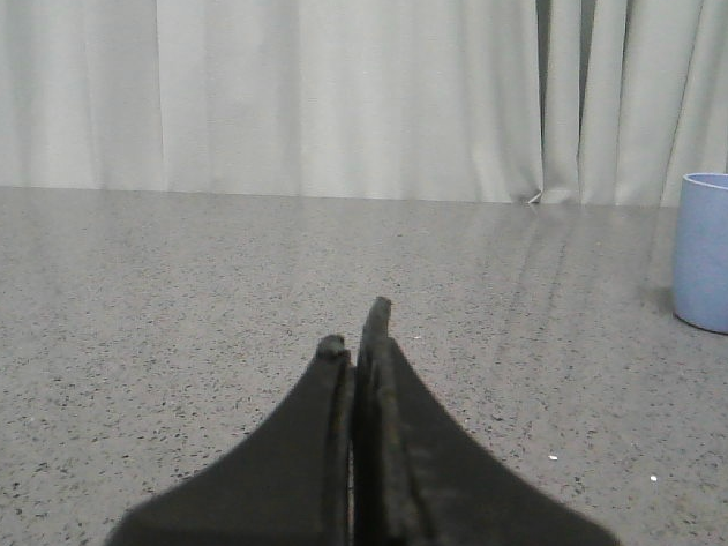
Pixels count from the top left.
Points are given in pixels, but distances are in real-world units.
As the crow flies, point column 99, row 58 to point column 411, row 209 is 438 millimeters.
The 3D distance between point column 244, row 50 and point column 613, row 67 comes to 489 millimeters.
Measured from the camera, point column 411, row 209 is 745 millimeters away.
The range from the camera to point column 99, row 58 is 706 millimeters.
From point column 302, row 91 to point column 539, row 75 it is 312 millimeters.
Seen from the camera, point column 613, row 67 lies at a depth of 752 millimeters.
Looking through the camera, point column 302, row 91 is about 740 millimeters away.
